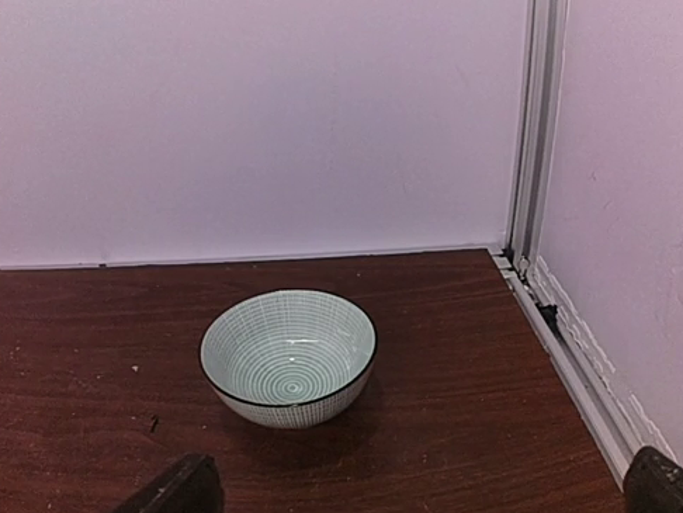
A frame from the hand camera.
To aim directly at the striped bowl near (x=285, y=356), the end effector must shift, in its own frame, down.
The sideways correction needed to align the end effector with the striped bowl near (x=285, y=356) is 8.9 cm left.
